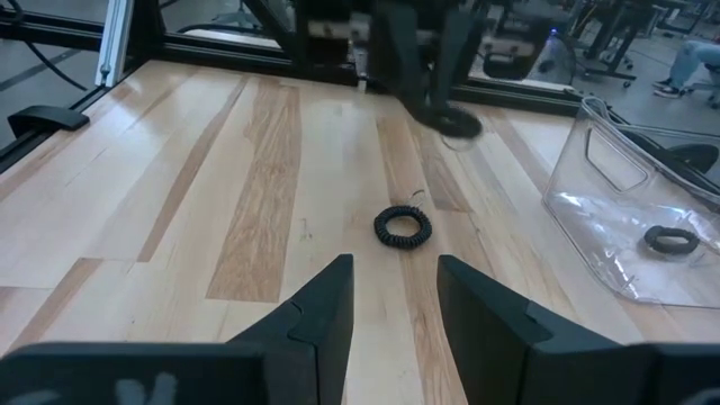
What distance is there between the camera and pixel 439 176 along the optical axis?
15.47 inches

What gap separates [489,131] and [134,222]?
43.6cm

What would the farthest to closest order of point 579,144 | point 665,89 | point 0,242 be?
point 665,89, point 579,144, point 0,242

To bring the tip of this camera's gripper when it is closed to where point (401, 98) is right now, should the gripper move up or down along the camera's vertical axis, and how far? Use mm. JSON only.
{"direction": "up", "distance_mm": 89}

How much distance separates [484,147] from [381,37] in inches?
10.27

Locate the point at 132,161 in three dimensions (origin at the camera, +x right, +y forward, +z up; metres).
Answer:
(-0.206, 0.325, 0.040)

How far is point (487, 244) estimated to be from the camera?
31.6 centimetres

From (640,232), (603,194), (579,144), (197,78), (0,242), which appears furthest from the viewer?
(197,78)

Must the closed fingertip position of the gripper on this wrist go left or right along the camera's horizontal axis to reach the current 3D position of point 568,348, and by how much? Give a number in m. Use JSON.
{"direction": "right", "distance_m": 0.021}

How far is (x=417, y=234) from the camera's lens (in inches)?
11.84

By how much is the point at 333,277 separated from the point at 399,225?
0.231 m

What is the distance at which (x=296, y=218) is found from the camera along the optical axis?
302mm

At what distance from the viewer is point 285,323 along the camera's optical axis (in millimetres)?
65

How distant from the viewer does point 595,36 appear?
3552mm

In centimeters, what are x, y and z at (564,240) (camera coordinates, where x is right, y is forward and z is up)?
(18.6, 33.9, -3.1)

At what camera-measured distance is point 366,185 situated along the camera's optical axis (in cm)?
35.7

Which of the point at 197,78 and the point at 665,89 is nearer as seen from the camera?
the point at 197,78

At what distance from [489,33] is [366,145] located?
184 millimetres

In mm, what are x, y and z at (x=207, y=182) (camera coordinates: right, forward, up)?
(-136, 320, 21)

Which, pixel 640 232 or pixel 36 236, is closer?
pixel 36 236

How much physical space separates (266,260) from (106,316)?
0.320ft

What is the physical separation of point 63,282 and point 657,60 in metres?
4.971

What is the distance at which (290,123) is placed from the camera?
17.00 inches

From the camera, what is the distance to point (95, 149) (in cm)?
33.1

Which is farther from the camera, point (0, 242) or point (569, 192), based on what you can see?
point (569, 192)

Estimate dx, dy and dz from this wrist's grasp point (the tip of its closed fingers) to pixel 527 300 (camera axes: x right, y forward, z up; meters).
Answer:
(0.023, -0.033, -0.001)

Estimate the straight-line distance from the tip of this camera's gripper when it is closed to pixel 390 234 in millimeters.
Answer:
187
